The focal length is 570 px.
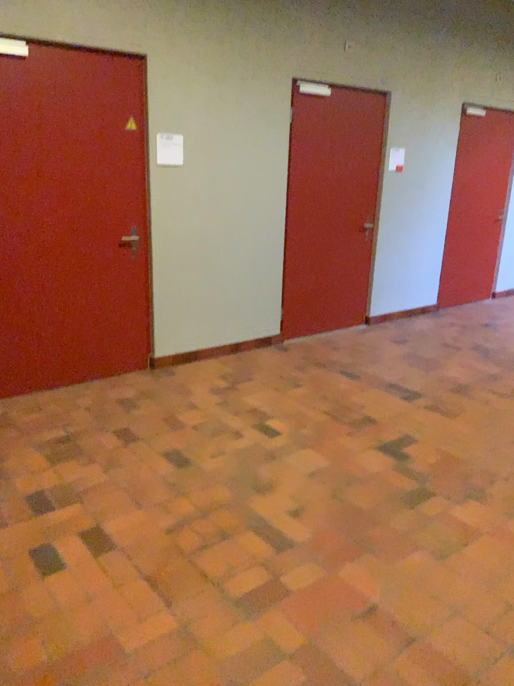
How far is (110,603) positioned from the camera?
2.03 m

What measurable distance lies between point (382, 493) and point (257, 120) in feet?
9.81

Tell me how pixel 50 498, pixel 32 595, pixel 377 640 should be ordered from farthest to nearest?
pixel 50 498
pixel 32 595
pixel 377 640

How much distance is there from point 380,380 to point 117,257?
6.84 feet

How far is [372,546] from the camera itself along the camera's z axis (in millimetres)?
2395

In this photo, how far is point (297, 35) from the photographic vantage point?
14.6 feet

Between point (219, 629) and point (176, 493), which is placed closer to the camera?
point (219, 629)

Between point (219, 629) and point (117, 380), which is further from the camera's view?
point (117, 380)

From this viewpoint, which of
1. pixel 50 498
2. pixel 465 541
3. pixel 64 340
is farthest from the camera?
pixel 64 340

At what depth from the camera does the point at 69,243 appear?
12.4ft

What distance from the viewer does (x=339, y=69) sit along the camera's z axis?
15.6 ft

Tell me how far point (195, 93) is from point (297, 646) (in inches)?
139

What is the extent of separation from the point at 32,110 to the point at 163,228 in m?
1.15

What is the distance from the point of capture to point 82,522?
2467mm

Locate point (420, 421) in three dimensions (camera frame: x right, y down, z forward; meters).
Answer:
(1.04, 0.54, 3.63)

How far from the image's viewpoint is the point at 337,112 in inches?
193

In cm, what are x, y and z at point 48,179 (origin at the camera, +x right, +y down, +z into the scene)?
(-131, -98, 360)

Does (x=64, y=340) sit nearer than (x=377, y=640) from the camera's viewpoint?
No

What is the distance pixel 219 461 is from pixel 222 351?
1779 millimetres

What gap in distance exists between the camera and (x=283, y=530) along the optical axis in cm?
245

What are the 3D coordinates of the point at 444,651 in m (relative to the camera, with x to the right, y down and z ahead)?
(0.62, 1.03, 1.87)

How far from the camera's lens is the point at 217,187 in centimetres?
436

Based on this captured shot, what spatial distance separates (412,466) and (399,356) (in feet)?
5.54
